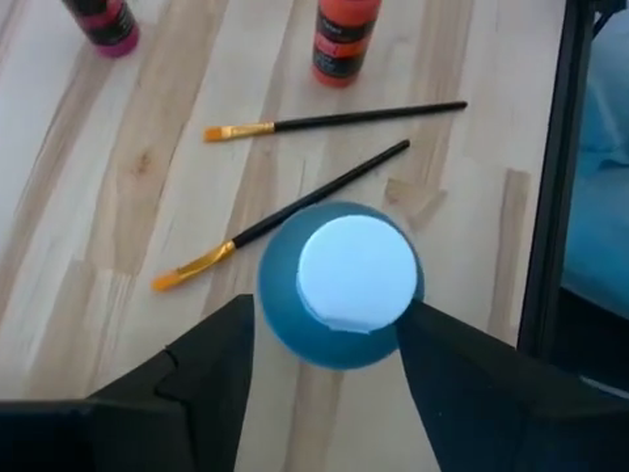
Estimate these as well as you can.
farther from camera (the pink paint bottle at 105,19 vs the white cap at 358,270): pink paint bottle
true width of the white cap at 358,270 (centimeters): 2.8
